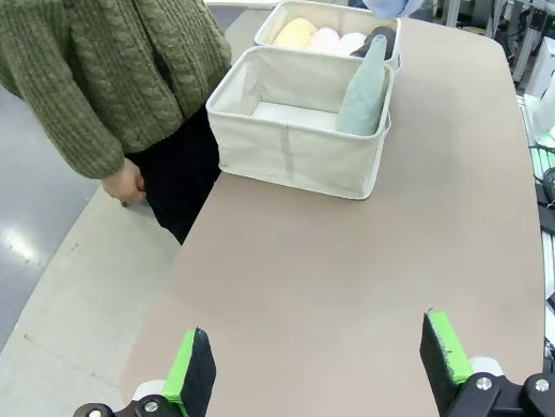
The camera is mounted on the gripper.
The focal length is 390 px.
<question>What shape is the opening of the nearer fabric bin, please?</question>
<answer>Rectangular with rounded corners</answer>
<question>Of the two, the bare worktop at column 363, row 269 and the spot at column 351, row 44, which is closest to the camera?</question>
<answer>the bare worktop</answer>
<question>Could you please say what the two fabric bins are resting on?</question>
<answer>The table</answer>
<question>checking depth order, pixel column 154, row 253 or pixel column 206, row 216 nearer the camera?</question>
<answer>pixel column 206, row 216</answer>
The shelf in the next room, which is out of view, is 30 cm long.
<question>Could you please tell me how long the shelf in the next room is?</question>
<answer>30 cm</answer>
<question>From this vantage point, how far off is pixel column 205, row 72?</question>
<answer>72 centimeters</answer>
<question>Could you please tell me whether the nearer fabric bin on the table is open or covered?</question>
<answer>The nearer fabric bin is open at the top.</answer>
